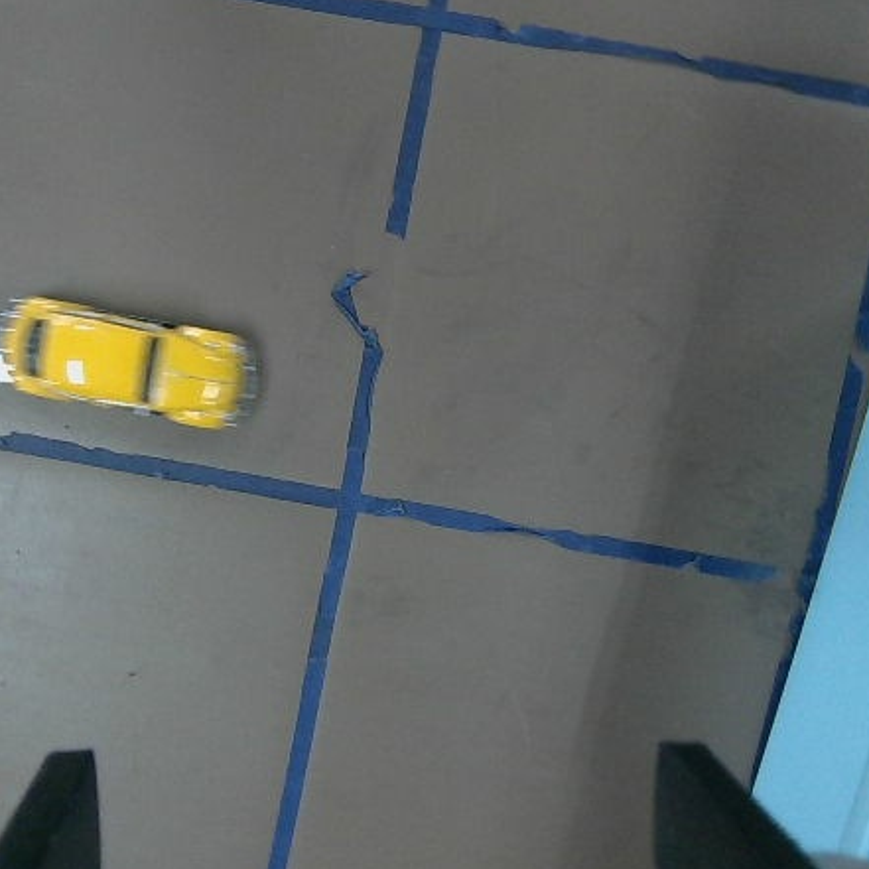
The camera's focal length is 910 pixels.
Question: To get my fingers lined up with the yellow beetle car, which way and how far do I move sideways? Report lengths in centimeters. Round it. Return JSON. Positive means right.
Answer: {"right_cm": -13}

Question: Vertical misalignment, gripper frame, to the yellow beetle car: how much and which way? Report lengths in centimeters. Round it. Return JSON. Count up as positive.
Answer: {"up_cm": 7}

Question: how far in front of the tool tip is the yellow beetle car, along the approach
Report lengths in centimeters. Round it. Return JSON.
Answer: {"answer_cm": 29}

